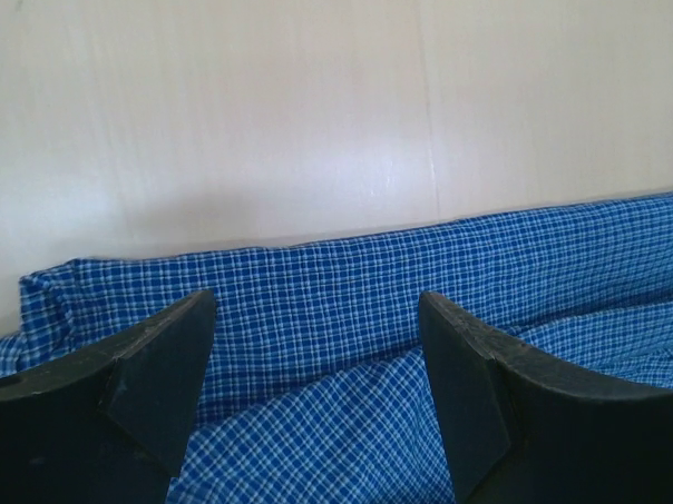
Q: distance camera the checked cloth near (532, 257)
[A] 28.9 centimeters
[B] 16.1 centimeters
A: A
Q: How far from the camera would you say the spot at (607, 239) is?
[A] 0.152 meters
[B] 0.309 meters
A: B
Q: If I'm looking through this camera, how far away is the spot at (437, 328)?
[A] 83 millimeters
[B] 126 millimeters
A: B
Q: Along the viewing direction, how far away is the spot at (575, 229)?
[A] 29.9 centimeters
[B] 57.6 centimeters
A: A
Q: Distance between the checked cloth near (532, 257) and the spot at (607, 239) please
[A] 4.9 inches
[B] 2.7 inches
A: B
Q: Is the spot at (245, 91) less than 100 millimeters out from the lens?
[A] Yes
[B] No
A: B
